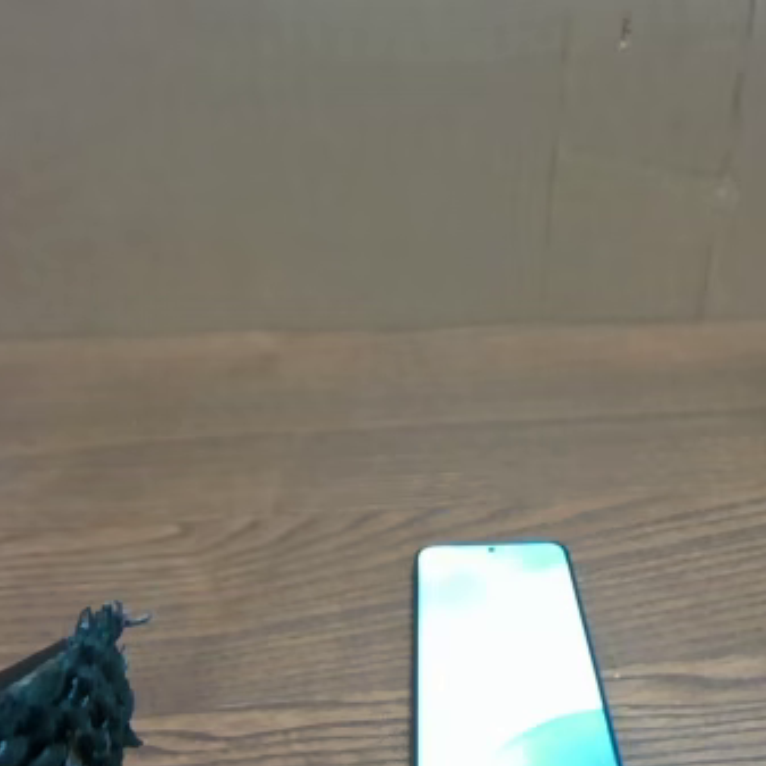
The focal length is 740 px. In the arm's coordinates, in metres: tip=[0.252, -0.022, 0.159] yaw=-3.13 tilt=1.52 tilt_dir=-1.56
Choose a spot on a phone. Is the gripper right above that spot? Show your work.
Phone: at (519, 760)
Going straight down, the gripper lands: below the image
Gap right in the image: about 0.019 m
Gap up in the image: about 0.103 m
Image right, in the arm's axes = (cos(yaw), sin(yaw)) = (cos(-3.13), sin(-3.13)) = (-1.000, -0.012)
Image up, in the arm's axes = (-sin(yaw), cos(yaw)) = (0.012, -1.000)
Move = gap right * image right + gap up * image up = 0.019 * (-1.000, -0.012) + 0.103 * (0.012, -1.000) = (-0.018, -0.103) m
New position = tip + move = (0.252, -0.022) + (-0.018, -0.103) = (0.234, -0.125) m
Distance to move = sqrt((-0.018)^2 + (-0.103)^2) = 0.105 m
Lined up (within 0.02 m)? 0.105 >= 0.02, so no
